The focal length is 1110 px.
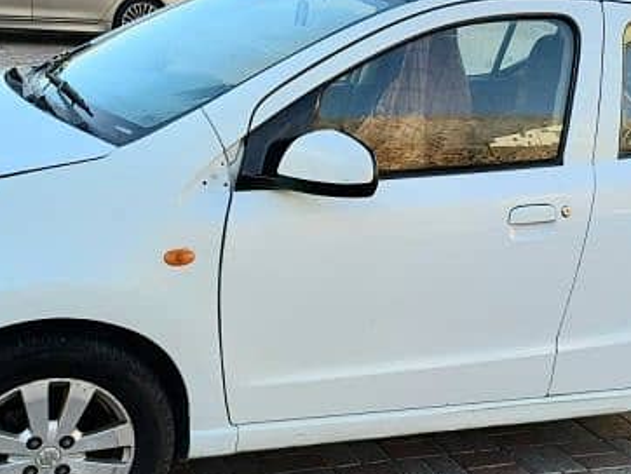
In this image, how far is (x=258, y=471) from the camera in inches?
152

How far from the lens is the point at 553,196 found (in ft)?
11.5

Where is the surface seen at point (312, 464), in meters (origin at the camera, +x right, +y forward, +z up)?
(-0.01, 3.96, -0.81)

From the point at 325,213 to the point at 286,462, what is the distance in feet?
3.75

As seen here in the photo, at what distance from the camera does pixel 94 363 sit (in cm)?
304

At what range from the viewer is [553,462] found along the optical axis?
4105 mm

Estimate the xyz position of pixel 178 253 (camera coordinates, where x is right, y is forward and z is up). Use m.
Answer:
(-0.38, 3.08, -0.05)

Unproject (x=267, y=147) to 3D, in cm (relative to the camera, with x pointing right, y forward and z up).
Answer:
(-14, 320, 26)

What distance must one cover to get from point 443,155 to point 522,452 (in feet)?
4.41

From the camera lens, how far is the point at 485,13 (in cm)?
356

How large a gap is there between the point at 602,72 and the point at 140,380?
180 cm

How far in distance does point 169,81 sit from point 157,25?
687mm

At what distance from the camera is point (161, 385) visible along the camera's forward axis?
3187 millimetres

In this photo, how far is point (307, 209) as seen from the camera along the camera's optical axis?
10.5 ft

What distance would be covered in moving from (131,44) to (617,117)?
1.78m

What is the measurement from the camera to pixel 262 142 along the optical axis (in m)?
3.20

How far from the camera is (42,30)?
551 inches

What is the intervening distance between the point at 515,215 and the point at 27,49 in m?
11.6
